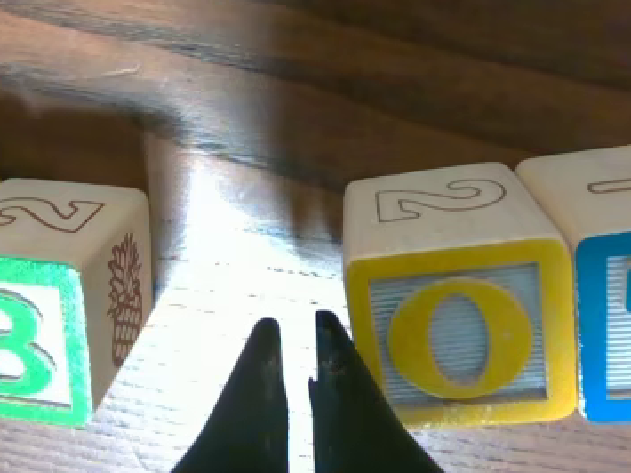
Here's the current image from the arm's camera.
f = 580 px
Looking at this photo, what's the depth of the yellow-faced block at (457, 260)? The yellow-faced block at (457, 260) sits about 7.6 centimetres away.
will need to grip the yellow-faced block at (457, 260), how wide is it 2.9 centimetres wide.
